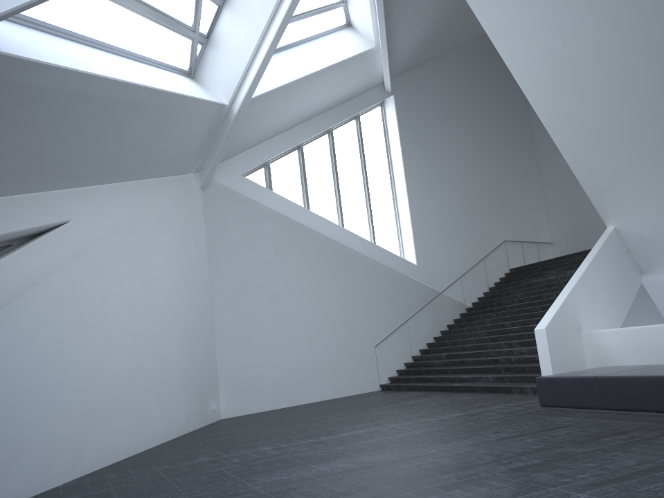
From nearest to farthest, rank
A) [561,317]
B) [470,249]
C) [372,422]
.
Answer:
[372,422]
[561,317]
[470,249]

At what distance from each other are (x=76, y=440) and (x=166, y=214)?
550 centimetres

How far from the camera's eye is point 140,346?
35.1 feet

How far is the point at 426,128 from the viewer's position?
21.7 meters

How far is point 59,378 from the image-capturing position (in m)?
8.13

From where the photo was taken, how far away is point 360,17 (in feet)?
55.5

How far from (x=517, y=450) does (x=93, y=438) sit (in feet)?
19.2

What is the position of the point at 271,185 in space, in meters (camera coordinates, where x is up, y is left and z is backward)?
(1.81, 1.72, -17.34)

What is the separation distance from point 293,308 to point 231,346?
215 cm

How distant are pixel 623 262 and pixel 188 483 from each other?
13.6 meters

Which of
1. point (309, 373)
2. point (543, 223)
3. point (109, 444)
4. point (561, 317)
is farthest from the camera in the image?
point (543, 223)

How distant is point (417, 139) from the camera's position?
69.6ft

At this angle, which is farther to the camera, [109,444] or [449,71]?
[449,71]

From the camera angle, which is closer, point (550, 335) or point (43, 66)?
point (43, 66)

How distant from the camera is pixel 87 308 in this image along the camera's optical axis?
9093 millimetres

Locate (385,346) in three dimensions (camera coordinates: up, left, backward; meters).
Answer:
(-2.92, -1.59, -18.26)

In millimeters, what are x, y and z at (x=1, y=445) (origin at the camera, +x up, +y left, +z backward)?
(-2202, 3700, -6844)

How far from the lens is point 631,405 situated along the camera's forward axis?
7678mm

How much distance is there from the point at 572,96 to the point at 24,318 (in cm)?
1127

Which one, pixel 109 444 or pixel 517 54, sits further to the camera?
pixel 517 54

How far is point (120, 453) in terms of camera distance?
949 cm

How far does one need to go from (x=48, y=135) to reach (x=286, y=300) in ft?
29.9

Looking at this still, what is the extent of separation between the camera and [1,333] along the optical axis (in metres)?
7.11
